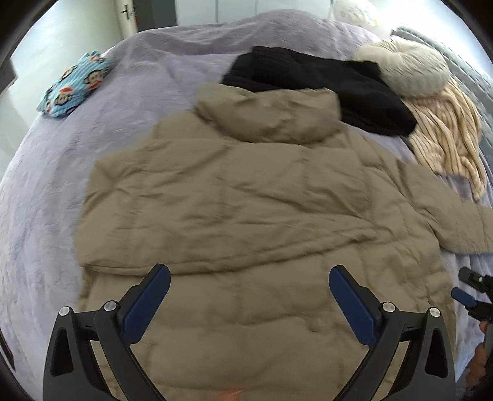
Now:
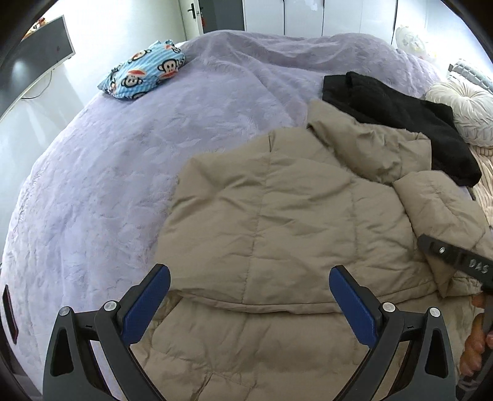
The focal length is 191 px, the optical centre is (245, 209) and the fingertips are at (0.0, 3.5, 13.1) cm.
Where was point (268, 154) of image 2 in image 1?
[150, 142]
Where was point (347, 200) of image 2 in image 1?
[216, 166]
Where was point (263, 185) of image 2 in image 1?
[144, 170]
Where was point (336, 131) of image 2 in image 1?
[215, 105]
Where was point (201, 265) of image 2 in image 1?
[99, 242]
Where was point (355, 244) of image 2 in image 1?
[220, 204]
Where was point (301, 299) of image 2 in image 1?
[172, 259]
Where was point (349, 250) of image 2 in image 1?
[213, 210]
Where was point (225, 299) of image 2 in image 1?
[118, 266]
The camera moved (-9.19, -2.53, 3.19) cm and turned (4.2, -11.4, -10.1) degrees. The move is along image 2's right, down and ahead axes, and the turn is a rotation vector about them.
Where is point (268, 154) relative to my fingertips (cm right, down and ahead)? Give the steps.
Match in image 1: (150, 142)
Lens distortion: too large to triangulate
Depth by eye ≈ 21.8 cm
Right of the camera ≈ 2.7 cm
Down from the camera ≈ -6.6 cm
From the fingertips = (right, down, depth) - fingertips = (2.7, -6.6, 21.8) - (0.0, 3.5, 13.1) = (2.7, -10.1, 8.7) cm
Is that point where the fingertips would close? no
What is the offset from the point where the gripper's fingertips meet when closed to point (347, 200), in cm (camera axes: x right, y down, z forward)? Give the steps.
Match in image 1: (216, 166)
Lens distortion: too large to triangulate
Depth by eye ≈ 18.7 cm
Right of the camera ≈ 11.1 cm
Down from the camera ≈ -1.0 cm
From the fingertips = (right, down, depth) - fingertips = (11.1, -1.0, 18.7) - (0.0, 3.5, 13.1) = (11.1, -4.5, 5.6) cm
Is that point where the fingertips would close? no
